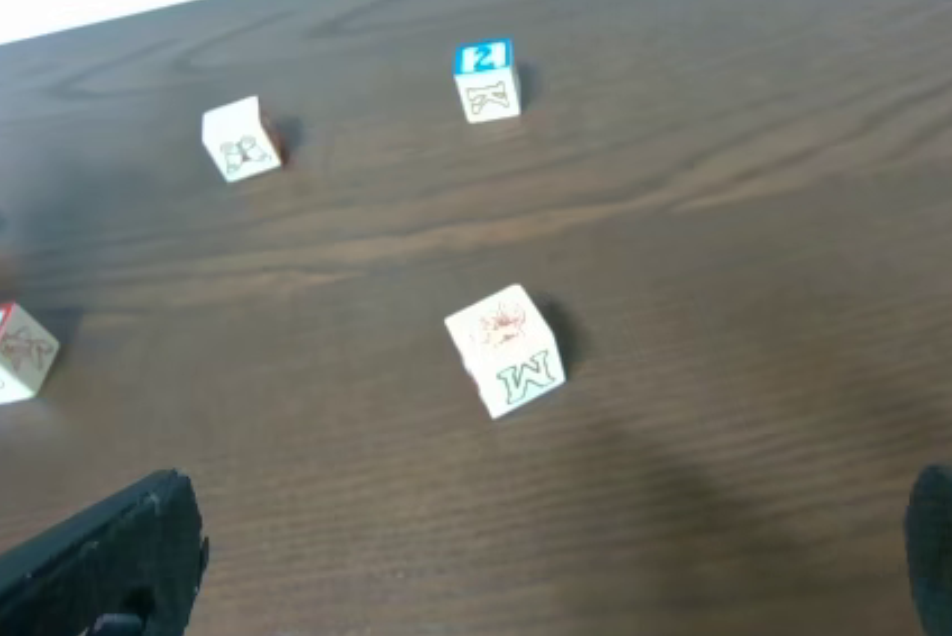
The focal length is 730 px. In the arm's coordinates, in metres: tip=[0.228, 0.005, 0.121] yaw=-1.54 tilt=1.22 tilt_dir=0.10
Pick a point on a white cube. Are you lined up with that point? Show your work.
White cube: pixel (504, 353)
Where the gripper would land if it went straight down: below the image
Gap right in the image ≈ -0.035 m
Gap up in the image ≈ 0.111 m
Image right, in the arm's axes = (cos(yaw), sin(yaw)) = (cos(-1.54), sin(-1.54)) = (0.031, -1.000)
Image up, in the arm's axes = (-sin(yaw), cos(yaw)) = (1.000, 0.031)
Move = gap right * image right + gap up * image up = -0.035 * (0.031, -1.000) + 0.111 * (1.000, 0.031) = (0.110, 0.038) m
Goal = tip + move = (0.228, 0.005) + (0.110, 0.038) = (0.338, 0.043) m
Length of the move = sqrt(0.110^2 + 0.038^2) = 0.116 m
Lined up (within 0.02 m)? 0.116 >= 0.02, so no
